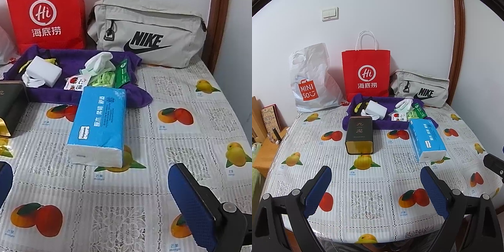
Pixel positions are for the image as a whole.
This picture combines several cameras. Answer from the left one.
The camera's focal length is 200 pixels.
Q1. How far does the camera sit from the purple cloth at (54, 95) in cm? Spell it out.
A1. forty-three centimetres

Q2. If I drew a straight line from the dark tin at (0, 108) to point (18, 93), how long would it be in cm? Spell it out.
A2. six centimetres

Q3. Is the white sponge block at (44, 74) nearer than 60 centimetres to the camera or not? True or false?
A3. true

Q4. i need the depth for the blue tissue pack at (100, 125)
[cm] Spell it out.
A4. thirty-three centimetres

